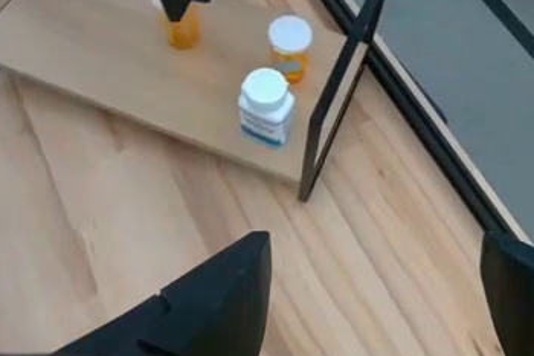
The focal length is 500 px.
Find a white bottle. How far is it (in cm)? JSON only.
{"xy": [266, 101], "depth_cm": 45.2}
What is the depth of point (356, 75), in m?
0.584
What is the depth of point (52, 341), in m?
0.463
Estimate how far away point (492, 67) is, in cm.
175.4
